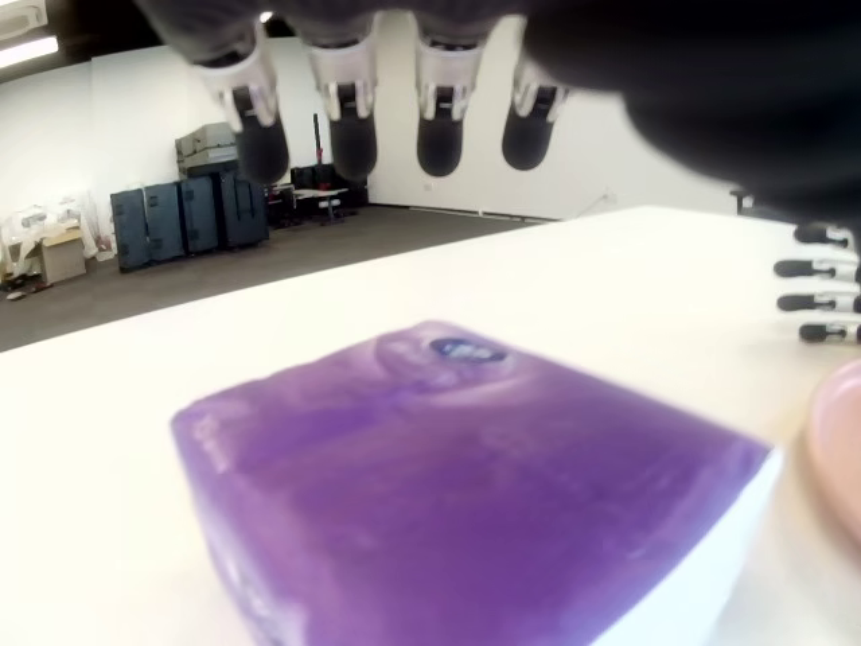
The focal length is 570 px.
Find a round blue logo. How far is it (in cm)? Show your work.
Position in the image: (464, 350)
Opposite edges: (430, 346), (505, 356)
Size in pixels = sqrt((505 - 430)^2 + (356 - 346)^2) = 76 px
Actual size ≈ 2.2 cm
Distance = focal length * actual size / size in pixels = 570 * 2.2 / 76 = 16.5 cm
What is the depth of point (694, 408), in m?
0.262
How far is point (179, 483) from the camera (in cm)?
22.5
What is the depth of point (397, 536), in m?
0.087
